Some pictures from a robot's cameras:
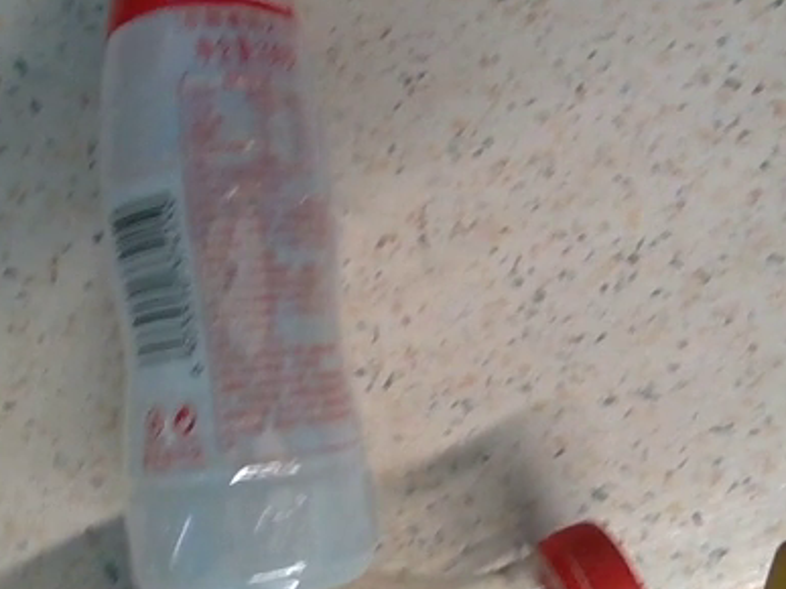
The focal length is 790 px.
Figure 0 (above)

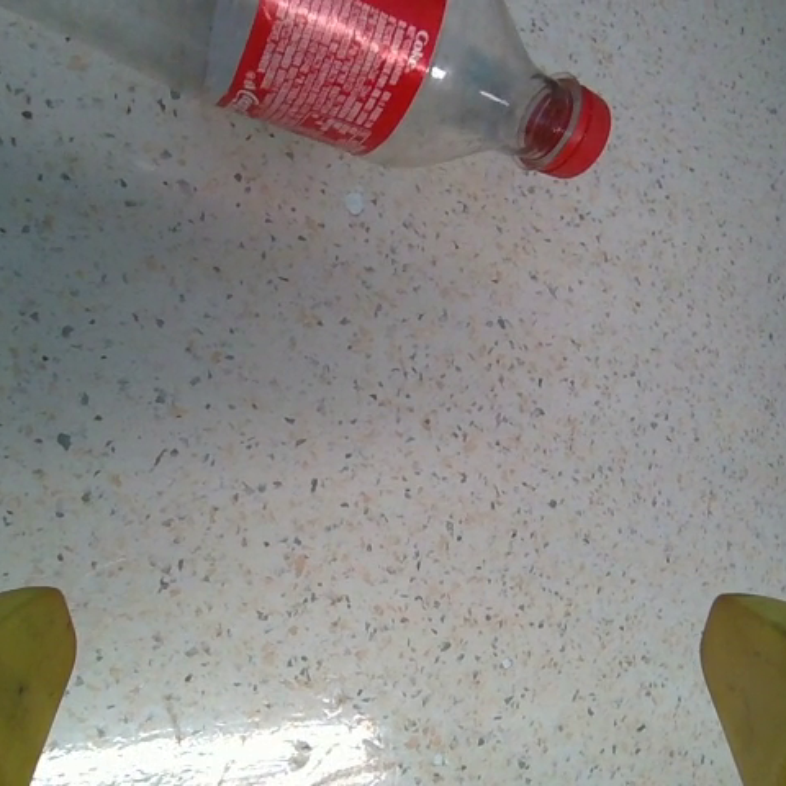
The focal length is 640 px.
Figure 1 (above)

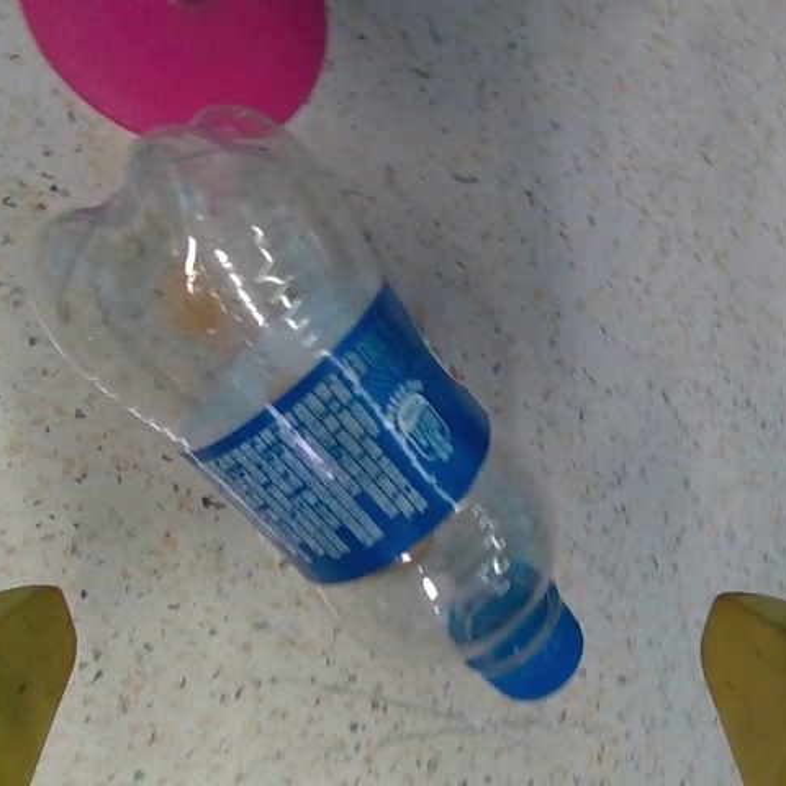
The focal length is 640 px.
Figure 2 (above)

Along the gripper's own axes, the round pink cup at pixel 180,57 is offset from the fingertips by 52 millimetres to the left, 75 millimetres up and 109 millimetres forward.
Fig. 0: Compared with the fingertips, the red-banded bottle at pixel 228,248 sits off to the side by 30 millimetres to the left.
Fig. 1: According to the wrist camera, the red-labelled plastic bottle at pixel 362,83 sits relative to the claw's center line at 69 millimetres up.
